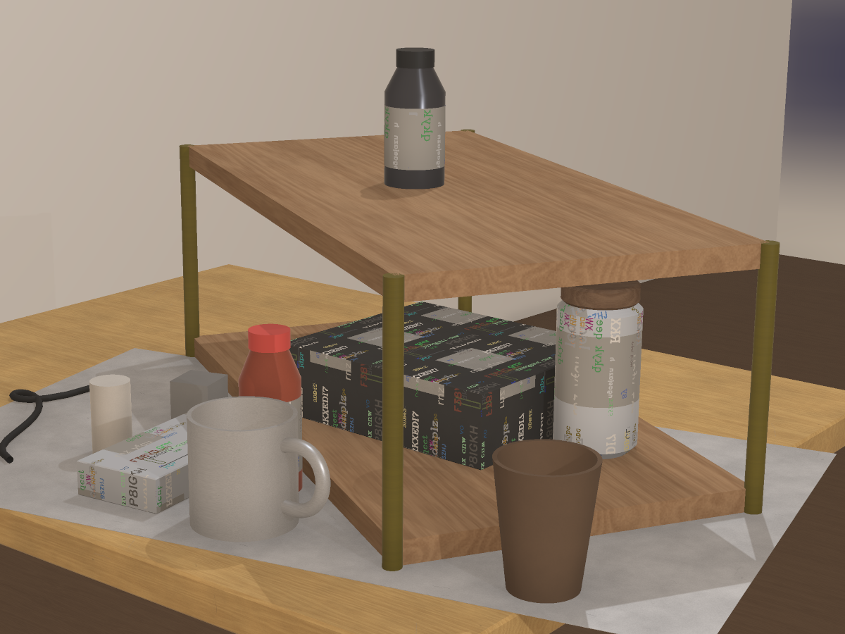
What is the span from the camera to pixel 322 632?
100.3 centimetres

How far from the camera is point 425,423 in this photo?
1.229m

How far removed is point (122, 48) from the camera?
12.405 feet

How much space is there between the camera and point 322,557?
3.593ft

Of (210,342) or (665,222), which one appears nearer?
(665,222)

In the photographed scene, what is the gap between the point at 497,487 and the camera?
3.367 feet

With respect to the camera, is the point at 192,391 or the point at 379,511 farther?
the point at 192,391

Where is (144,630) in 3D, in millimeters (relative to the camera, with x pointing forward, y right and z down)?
(3011, -501, 563)

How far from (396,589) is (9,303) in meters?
2.785

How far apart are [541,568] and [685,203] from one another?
4.715 metres

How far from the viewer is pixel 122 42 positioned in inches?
148.73

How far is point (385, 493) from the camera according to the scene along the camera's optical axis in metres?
1.063

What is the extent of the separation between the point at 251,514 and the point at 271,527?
0.018m

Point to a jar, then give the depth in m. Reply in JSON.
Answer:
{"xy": [598, 366], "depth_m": 1.203}

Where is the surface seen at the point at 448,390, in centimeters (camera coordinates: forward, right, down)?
(120.7, 1.9, 5.3)

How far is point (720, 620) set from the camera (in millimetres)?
1009

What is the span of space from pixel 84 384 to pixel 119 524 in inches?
12.84

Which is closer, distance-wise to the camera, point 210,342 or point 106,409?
point 106,409
